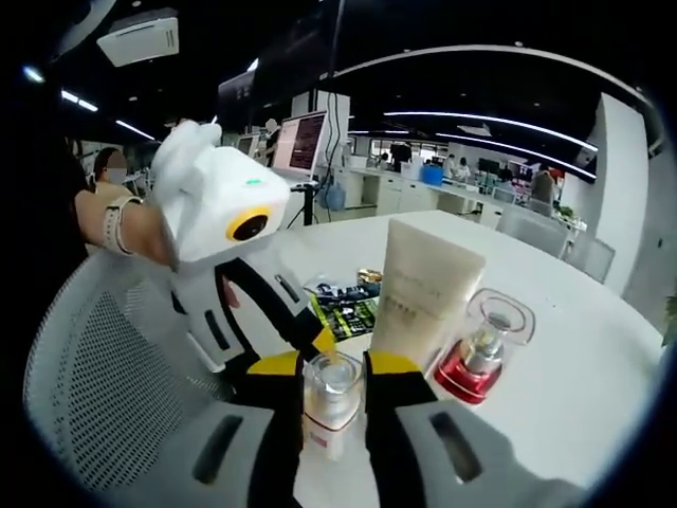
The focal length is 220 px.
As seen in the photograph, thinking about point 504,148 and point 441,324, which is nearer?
point 441,324

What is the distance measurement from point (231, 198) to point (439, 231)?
0.797 meters

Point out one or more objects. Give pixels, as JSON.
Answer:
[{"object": "small clear-capped white bottle", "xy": [332, 409]}]

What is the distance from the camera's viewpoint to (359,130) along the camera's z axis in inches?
205.30

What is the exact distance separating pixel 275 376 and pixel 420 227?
31.41 inches

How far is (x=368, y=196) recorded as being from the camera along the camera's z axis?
4.037m

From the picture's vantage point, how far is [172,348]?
21.5 centimetres

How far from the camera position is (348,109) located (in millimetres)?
4257

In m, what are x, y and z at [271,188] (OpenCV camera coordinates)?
(-0.034, -0.034, 0.110)

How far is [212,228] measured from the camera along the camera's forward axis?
0.312 feet

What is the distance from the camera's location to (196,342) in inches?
4.16

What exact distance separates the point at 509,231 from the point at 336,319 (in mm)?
1159

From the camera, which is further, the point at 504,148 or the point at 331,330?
the point at 504,148

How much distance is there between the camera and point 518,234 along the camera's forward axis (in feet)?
2.960

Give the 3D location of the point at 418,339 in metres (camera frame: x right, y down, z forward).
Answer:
(0.045, 0.048, 0.111)

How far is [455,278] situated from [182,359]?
296 millimetres

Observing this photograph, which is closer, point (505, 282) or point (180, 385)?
point (180, 385)

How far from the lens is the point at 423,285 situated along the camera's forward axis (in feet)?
0.353
